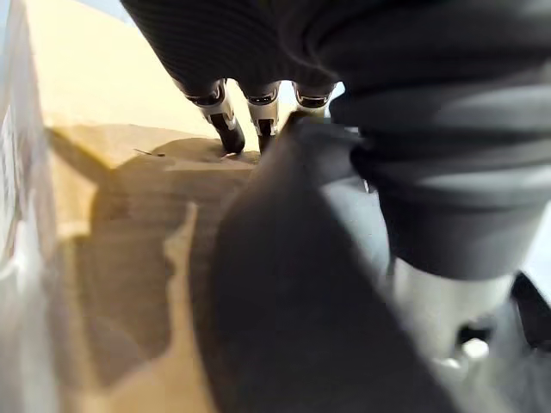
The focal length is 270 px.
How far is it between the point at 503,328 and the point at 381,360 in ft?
0.20

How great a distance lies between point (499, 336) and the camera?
91 mm

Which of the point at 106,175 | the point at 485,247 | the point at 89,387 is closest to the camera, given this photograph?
the point at 485,247

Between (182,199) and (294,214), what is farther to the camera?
(182,199)

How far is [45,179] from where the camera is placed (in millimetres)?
112

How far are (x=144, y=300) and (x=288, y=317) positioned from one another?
60mm

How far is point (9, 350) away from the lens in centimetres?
7.8

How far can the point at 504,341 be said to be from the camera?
0.09 meters

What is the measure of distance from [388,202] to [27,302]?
115mm

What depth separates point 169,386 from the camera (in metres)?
0.09

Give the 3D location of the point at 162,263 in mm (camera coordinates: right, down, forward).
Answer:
(-52, 18, 119)

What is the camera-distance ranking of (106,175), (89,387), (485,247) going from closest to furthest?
(485,247) < (89,387) < (106,175)

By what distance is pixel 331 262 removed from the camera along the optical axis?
0.261 ft

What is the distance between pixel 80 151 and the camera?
12.7 centimetres

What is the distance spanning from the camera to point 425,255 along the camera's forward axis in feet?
0.21

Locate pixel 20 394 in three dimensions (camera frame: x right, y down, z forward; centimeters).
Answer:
(-7.3, 4.8, 7.4)

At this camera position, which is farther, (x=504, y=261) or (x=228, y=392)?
(x=228, y=392)

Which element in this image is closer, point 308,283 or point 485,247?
point 485,247

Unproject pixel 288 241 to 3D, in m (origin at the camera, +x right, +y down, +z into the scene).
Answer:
(0.003, 0.007, 0.093)

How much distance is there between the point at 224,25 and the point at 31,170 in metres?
0.10

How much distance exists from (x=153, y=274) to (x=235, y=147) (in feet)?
0.30

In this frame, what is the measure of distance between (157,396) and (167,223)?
7.1cm

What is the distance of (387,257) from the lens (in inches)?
2.96
